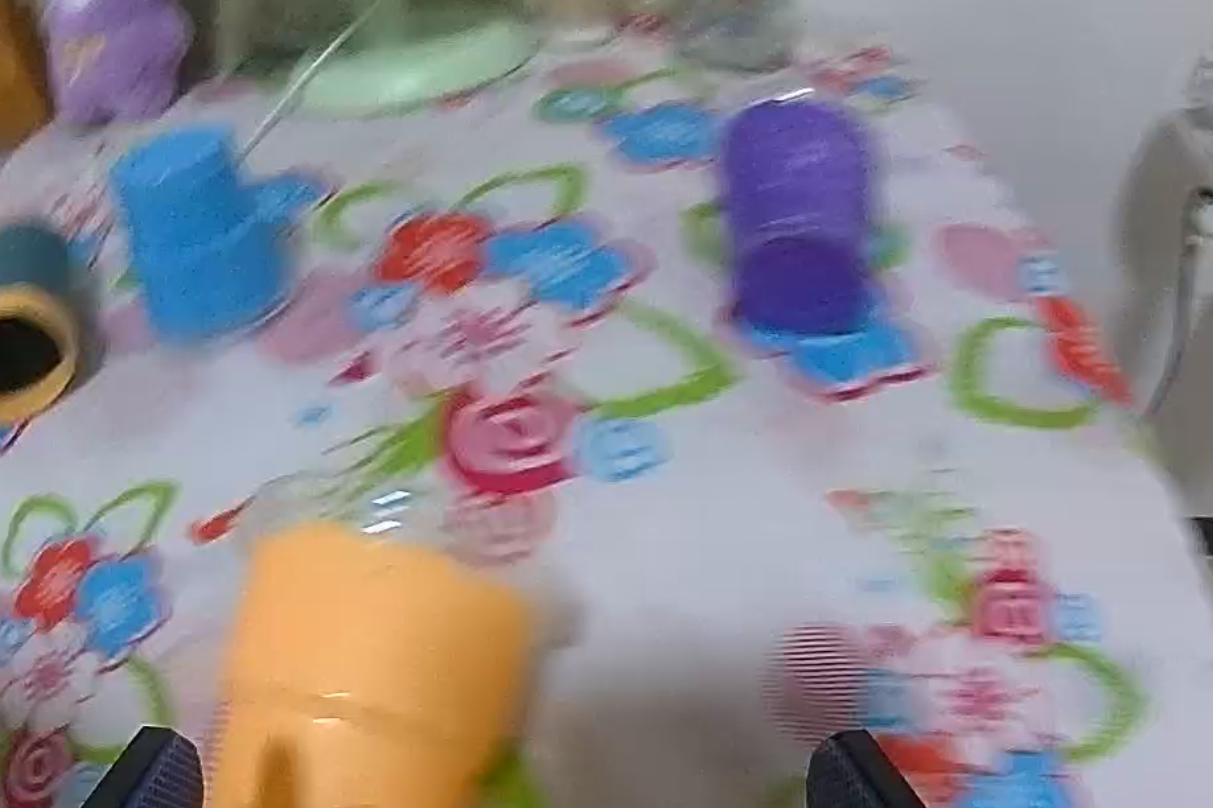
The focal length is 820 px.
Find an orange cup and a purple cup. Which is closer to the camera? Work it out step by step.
Orange cup: at (379, 663), depth ~ 16.2 cm
Purple cup: at (798, 163), depth ~ 25.4 cm
Compare the depths: 16.2 < 25.4
Answer: orange cup
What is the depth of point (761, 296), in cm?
27.0
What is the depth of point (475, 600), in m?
0.173
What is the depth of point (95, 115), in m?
0.550
